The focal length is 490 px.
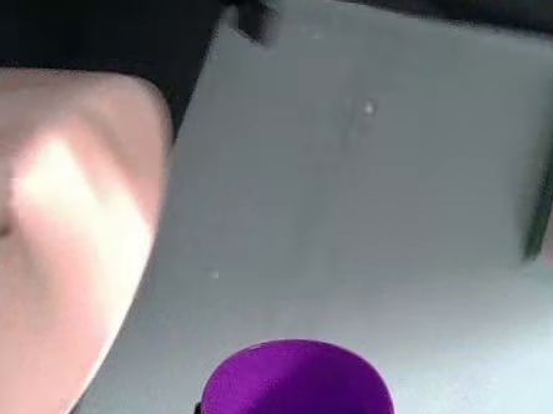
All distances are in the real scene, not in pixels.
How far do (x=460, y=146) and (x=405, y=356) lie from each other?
33.6 centimetres

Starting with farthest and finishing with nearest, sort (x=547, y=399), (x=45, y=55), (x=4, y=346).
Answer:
(x=547, y=399) → (x=45, y=55) → (x=4, y=346)

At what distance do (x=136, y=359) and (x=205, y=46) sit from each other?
49.0 centimetres

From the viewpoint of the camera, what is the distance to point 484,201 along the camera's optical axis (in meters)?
0.77

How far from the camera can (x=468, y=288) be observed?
0.75m

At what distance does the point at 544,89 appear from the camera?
0.80 meters

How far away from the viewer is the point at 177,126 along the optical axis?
454 mm

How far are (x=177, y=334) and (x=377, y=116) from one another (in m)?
0.46

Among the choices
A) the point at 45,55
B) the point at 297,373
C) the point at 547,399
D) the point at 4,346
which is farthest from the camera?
the point at 547,399

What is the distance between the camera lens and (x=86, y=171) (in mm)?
206

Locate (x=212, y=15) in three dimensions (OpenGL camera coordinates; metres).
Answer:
(-0.058, 0.172, -0.451)

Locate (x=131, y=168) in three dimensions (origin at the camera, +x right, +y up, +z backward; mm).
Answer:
(-60, 16, -204)

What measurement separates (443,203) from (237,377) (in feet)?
2.21

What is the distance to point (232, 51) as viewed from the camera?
81.2 centimetres

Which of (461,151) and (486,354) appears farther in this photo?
(461,151)

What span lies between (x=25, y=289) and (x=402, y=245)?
2.055ft

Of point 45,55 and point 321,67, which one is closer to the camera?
point 45,55

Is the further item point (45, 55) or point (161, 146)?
point (45, 55)

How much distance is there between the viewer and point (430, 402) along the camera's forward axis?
717mm

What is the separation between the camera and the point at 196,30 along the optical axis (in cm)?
42.2

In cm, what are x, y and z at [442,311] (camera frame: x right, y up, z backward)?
(25.0, -15.8, -74.0)

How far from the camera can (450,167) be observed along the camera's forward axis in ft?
2.56

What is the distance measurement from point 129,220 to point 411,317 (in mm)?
607
